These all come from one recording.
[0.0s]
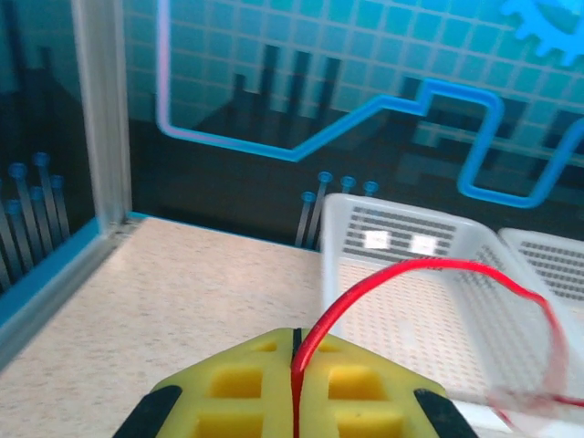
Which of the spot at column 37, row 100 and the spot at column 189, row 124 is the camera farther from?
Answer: the spot at column 189, row 124
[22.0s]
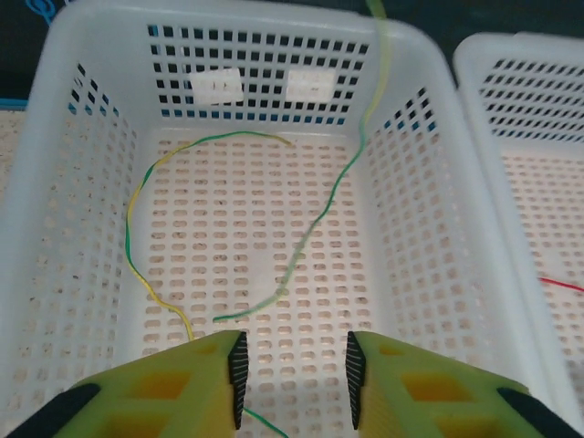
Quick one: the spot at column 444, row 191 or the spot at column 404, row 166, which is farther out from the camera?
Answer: the spot at column 404, row 166
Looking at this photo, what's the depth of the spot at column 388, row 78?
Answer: approx. 0.285 m
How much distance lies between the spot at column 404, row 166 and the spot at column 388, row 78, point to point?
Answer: approx. 0.073 m
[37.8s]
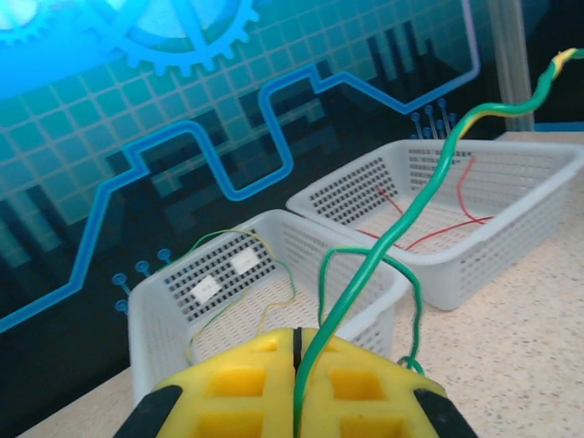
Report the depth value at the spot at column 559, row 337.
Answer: approx. 0.323 m
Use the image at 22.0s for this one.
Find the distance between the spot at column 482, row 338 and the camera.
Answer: approx. 0.201 m
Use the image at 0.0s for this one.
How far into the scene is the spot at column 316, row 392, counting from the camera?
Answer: approx. 0.062 m
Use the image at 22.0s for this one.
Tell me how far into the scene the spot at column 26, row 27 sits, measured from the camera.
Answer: approx. 0.260 m
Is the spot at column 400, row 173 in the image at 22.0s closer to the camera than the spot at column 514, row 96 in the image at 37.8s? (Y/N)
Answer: Y
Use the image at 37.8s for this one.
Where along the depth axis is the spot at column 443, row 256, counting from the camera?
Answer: approx. 0.321 m
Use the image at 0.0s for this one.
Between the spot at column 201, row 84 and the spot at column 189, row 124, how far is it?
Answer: approx. 0.062 m
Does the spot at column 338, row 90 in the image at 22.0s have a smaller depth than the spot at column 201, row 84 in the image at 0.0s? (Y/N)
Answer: Y
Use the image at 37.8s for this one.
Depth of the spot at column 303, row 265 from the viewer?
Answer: approx. 0.537 m
